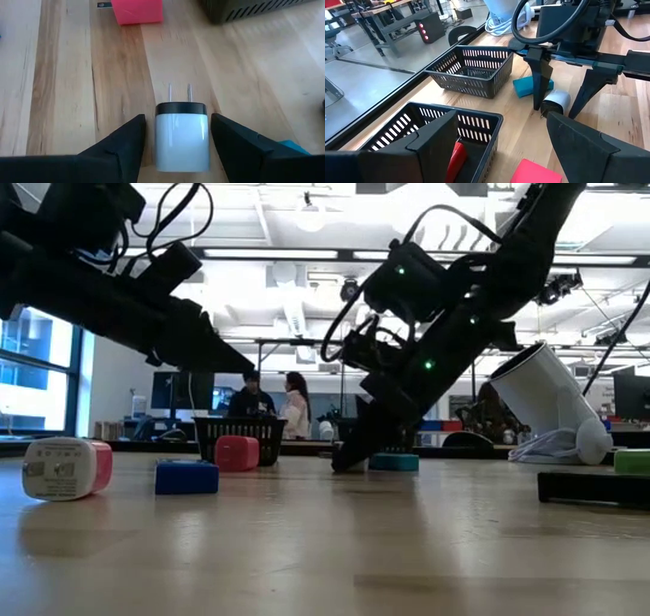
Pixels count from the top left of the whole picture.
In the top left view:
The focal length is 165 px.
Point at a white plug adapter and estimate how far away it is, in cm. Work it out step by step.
Position in the image: (182, 140)
Opposite edges: (181, 102), (181, 171)
Apparent size = 171 - 102 = 69 px
True size: about 3.4 cm
Distance from the camera = focal length * true size / apparent size = 165 * 3.4 / 69 = 8.1 cm
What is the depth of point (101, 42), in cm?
14.0
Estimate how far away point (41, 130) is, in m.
0.11
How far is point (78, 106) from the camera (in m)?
0.12
